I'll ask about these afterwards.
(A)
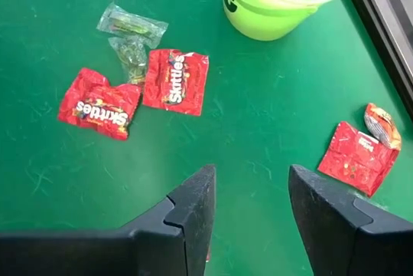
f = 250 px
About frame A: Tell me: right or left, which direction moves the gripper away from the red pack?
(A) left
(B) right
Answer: (B) right
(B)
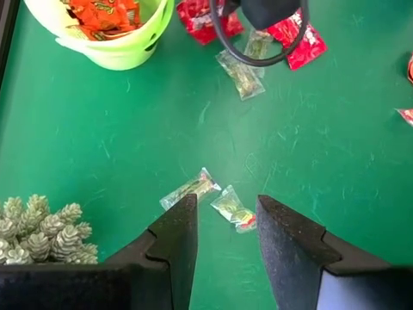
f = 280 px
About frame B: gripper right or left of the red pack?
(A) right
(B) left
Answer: (B) left
